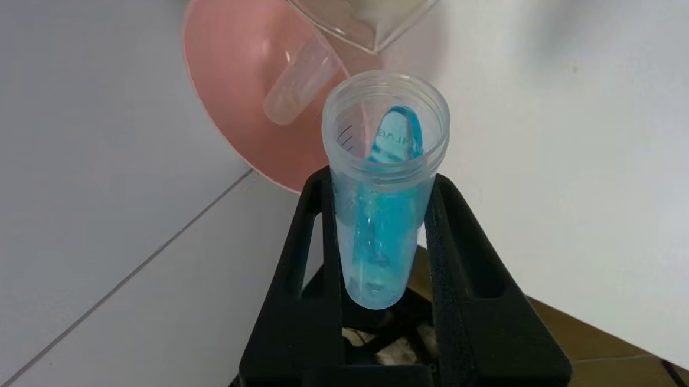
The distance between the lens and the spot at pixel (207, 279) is 45.2 cm.
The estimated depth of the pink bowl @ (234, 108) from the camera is 29.8 cm.
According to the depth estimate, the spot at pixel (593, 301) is 30.1 cm from the camera.
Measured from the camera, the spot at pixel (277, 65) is 29.6 cm away.
